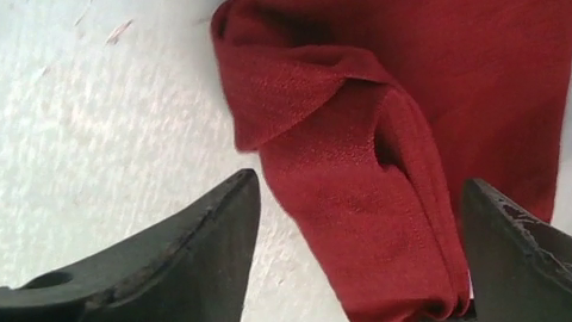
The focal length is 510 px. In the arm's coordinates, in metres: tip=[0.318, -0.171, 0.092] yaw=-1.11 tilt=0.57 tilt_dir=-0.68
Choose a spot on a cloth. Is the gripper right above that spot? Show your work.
Cloth: at (393, 54)
Where the gripper would land: (286, 103)
Error right in the picture ~ 0.062 m
Error up in the picture ~ -0.008 m, after correcting for the viewing angle (in raw pixels, the point is above the landing spot)
Picture right, in the arm's axes = (cos(yaw), sin(yaw)) = (cos(-1.11), sin(-1.11)) = (0.445, -0.896)
Picture up, in the arm's axes = (-sin(yaw), cos(yaw)) = (0.896, 0.445)
Move = error right * picture right + error up * picture up = 0.062 * (0.445, -0.896) + (-0.008) * (0.896, 0.445) = (0.020, -0.059) m
New position = tip + move = (0.318, -0.171) + (0.020, -0.059) = (0.338, -0.230) m
Distance to move = sqrt(0.020**2 + (-0.059)**2) = 0.062 m
Lined up (within 0.02 m)? 0.062 >= 0.02, so no
